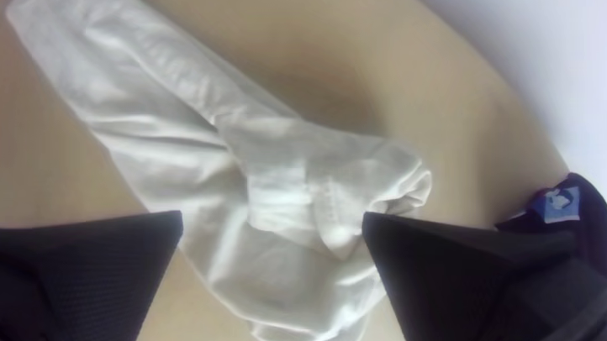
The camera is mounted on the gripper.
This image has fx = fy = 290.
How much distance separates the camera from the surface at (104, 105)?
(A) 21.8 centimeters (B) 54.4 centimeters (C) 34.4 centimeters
A
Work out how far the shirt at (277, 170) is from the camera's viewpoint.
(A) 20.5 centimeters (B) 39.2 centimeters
A
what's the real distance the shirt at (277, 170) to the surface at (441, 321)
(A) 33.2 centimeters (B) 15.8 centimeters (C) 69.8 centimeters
B
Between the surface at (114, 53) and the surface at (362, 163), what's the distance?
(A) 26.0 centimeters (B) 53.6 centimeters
A
